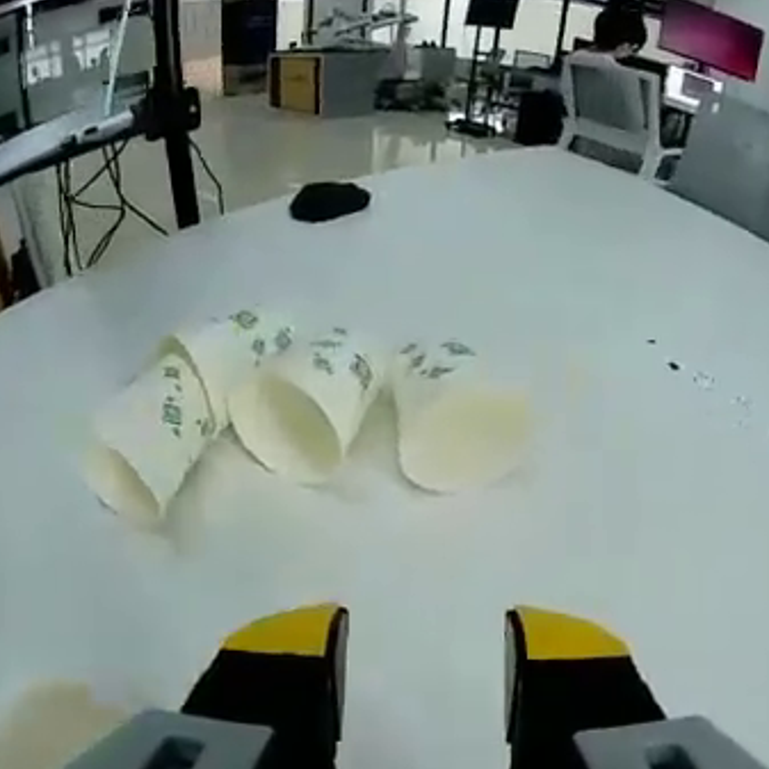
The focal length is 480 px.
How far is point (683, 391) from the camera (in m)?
0.355
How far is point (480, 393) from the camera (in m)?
0.244
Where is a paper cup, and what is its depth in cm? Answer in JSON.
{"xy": [295, 414], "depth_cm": 23.8}
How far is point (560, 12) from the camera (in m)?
3.457
